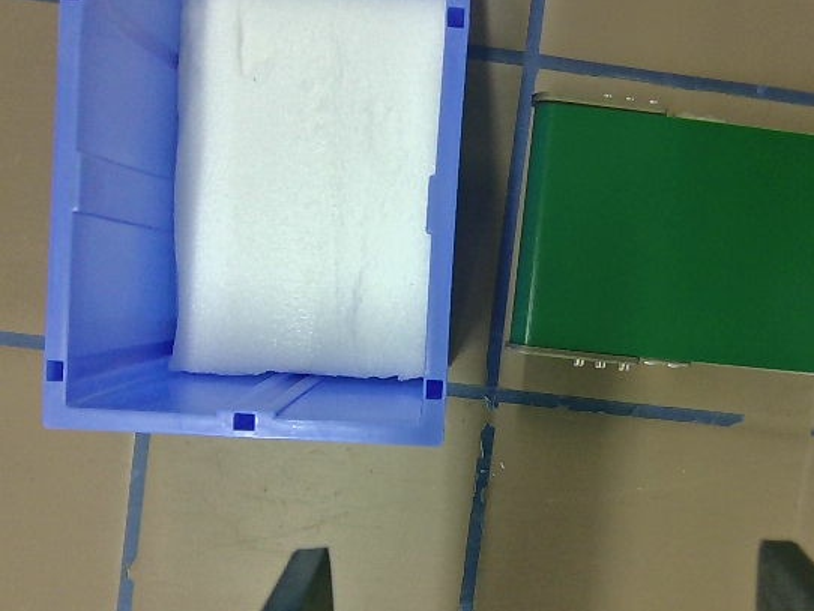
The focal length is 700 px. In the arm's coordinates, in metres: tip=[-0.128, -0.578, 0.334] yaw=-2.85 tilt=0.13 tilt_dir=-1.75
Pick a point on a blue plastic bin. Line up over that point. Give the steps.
Blue plastic bin: at (111, 305)
Spot straight below the gripper: (477, 395)
Gap right in the image: about -0.209 m
Gap up in the image: about 0.067 m
Image right, in the arm's axes = (cos(yaw), sin(yaw)) = (cos(-2.85), sin(-2.85)) = (-0.958, -0.287)
Image up, in the arm's axes = (-sin(yaw), cos(yaw)) = (0.287, -0.958)
Move = gap right * image right + gap up * image up = -0.209 * (-0.958, -0.287) + 0.067 * (0.287, -0.958) = (0.219, -0.004) m
Target = tip + move = (-0.128, -0.578) + (0.219, -0.004) = (0.091, -0.582) m
Length of the move = sqrt(0.219^2 + (-0.004)^2) = 0.219 m
Lined up before the move (within 0.02 m)? 0.219 >= 0.02, so no
